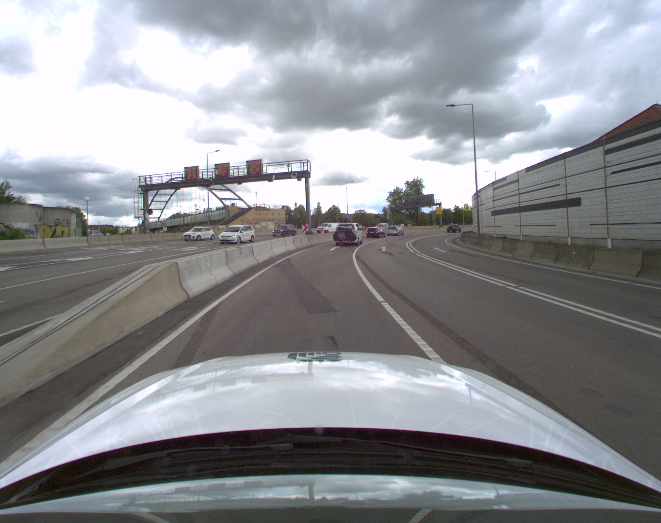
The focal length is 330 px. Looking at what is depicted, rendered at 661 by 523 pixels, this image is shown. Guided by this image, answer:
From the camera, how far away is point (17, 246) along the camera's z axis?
822 inches

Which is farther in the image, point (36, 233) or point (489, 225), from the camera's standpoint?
point (489, 225)

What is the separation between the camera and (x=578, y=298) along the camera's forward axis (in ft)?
25.1

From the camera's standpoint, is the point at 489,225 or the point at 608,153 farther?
the point at 489,225

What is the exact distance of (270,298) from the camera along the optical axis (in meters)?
7.33

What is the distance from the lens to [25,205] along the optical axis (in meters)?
25.7

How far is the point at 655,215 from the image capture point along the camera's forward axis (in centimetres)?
1185

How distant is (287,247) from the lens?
2105 centimetres

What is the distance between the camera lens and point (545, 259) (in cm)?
1571

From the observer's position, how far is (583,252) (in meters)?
13.4

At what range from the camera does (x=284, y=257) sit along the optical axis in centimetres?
1739

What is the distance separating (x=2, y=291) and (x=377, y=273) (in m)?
10.7

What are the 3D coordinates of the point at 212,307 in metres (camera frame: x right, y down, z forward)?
(-2.35, 0.88, 6.49)

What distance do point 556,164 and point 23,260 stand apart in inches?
1091

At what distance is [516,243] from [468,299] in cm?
1391

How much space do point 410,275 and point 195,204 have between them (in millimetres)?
45939

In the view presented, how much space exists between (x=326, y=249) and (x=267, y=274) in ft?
41.5

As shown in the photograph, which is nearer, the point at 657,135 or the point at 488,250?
the point at 657,135

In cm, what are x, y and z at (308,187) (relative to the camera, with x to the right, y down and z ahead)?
(-208, -670, 2953)

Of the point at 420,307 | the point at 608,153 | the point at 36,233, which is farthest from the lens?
the point at 36,233

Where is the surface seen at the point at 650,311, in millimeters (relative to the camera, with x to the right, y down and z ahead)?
(5744, 850, 6487)

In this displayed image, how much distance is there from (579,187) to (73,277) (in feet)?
67.9

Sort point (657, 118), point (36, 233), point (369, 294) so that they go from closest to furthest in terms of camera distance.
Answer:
point (369, 294), point (657, 118), point (36, 233)
